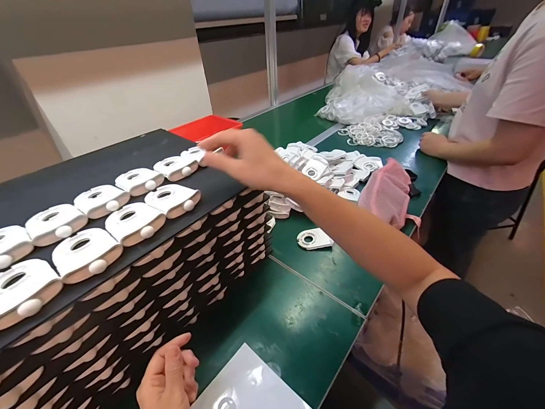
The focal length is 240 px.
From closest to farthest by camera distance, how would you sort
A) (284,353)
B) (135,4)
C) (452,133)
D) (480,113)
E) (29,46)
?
(284,353) < (480,113) < (452,133) < (29,46) < (135,4)

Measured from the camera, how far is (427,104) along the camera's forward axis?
3.441 feet

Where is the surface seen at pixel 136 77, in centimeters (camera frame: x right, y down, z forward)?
(-65.4, -61.1, 114.2)

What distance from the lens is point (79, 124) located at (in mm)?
1015

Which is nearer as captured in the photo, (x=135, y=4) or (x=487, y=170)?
(x=487, y=170)

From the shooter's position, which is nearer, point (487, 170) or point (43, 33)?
point (487, 170)

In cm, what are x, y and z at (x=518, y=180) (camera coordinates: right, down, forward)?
(67.5, -6.6, 65.3)

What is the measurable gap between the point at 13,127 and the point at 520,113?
6.676ft

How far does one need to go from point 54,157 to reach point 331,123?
5.243 ft

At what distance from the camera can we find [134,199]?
36.6 cm

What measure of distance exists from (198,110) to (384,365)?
4.875ft

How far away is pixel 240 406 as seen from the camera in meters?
0.333

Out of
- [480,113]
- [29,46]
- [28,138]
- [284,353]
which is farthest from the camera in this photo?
[28,138]

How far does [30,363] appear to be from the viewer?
0.813 ft

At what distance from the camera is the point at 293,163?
2.355 feet

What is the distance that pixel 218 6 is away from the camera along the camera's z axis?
111.7 cm

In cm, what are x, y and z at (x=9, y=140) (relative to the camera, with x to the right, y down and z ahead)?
(-138.8, -33.6, 125.3)

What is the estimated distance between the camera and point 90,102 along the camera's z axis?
3.394ft

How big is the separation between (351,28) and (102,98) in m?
1.769

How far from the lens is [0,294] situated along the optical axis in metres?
0.230

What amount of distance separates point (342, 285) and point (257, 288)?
169mm

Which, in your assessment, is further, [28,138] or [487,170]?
[28,138]

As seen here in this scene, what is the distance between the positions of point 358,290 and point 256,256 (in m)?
0.212
